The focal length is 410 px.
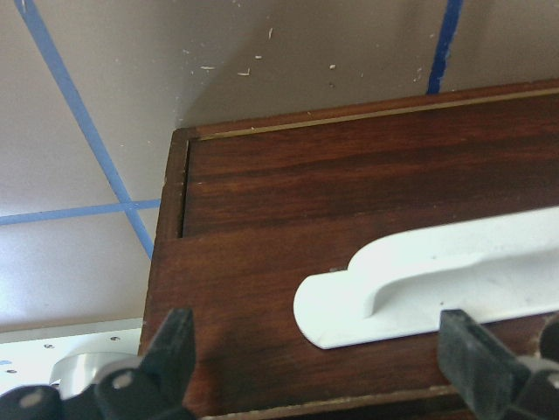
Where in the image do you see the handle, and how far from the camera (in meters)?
(438, 280), 0.155 meters

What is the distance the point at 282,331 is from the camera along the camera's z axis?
6.61 inches

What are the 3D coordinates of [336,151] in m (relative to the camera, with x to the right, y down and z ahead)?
(0.031, -0.036, 0.256)

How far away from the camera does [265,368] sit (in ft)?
0.521

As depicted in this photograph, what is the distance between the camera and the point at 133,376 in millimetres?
99

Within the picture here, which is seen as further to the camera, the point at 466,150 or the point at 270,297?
the point at 466,150

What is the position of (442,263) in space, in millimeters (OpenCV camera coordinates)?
(56, 20, 147)

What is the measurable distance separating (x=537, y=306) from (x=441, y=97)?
169 mm

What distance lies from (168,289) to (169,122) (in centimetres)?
13.8

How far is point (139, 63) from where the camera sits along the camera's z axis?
249 millimetres

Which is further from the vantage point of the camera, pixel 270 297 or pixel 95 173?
pixel 95 173

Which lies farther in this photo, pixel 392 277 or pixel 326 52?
pixel 326 52

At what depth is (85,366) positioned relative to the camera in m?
0.508

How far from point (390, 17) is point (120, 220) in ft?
0.867

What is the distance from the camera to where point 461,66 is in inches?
10.72

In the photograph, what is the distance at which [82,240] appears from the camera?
367 millimetres

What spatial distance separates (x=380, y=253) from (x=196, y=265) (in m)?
0.089

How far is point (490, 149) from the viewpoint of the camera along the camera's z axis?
24.5 centimetres
